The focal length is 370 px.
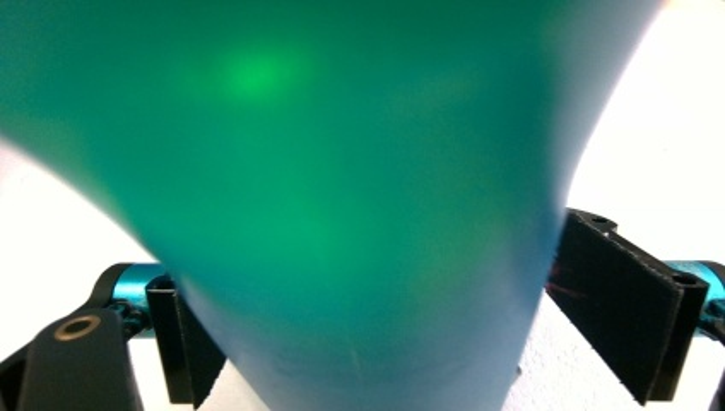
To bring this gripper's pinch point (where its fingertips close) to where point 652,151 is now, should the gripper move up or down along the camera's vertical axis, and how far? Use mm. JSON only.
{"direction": "up", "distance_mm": 37}

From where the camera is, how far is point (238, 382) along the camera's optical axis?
15.2 cm

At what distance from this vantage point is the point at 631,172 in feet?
0.659

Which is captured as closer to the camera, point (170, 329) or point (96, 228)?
point (170, 329)

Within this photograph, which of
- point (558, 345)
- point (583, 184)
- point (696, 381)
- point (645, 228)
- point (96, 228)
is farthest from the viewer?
point (96, 228)

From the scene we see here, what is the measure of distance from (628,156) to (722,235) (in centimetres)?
5.9

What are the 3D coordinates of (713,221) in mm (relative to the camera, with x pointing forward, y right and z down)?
(175, 167, 8)

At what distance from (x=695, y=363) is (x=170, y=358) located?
159mm

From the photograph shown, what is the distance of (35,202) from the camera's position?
246mm

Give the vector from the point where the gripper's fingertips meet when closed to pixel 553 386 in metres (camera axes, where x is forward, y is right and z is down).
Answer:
(0.025, 0.062, 0.061)

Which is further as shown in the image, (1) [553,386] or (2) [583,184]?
(2) [583,184]

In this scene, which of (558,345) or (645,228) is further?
(645,228)

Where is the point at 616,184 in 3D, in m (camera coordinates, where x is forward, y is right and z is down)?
(0.197, 0.136, -0.011)

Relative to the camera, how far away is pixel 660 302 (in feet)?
0.221

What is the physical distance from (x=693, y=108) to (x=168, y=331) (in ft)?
0.983

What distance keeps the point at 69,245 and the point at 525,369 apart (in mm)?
249

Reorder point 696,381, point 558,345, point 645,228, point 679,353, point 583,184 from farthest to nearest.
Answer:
1. point 583,184
2. point 645,228
3. point 558,345
4. point 696,381
5. point 679,353

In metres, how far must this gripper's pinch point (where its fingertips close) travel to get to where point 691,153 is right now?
0.200

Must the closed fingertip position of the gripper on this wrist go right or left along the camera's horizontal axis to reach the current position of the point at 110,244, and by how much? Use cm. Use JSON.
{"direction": "left", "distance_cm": 15.4}

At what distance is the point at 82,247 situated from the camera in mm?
214

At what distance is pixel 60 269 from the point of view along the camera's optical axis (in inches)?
8.05

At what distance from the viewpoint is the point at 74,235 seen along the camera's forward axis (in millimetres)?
221

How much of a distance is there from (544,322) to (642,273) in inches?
3.65

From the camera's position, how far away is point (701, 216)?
17.7 centimetres

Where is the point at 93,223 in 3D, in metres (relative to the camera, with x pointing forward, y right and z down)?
(0.226, -0.165, 0.011)

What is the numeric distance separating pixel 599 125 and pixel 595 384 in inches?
6.26

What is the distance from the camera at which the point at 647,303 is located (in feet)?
0.230
